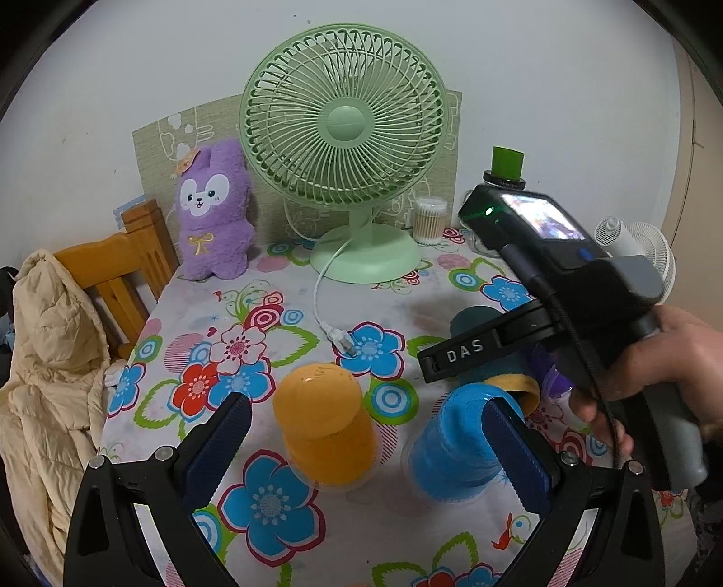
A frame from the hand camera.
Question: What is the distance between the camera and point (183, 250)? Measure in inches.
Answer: The camera is 14.4 in from point (183, 250).

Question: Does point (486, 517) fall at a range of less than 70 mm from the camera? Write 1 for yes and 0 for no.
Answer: 0

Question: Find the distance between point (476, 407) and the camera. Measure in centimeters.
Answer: Depth: 14.2 cm.

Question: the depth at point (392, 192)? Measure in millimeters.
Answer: Approximately 291 mm.

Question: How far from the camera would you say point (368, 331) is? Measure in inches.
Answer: Around 12.1 in.

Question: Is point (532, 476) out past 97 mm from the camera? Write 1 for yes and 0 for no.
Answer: 0

